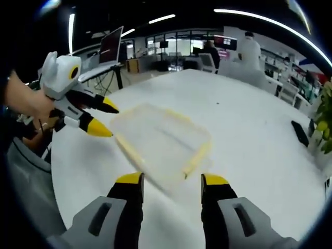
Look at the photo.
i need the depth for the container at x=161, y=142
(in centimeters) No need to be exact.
It's roughly 24 cm from the lens.
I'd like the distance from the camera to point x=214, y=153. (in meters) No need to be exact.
0.21 m, roughly.
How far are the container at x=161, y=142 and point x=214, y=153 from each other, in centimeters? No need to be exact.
About 12 cm, straight-line.
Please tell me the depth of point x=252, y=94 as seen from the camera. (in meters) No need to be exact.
Its depth is about 0.51 m.
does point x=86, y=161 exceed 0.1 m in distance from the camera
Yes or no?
Yes
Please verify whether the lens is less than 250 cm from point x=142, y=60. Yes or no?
No
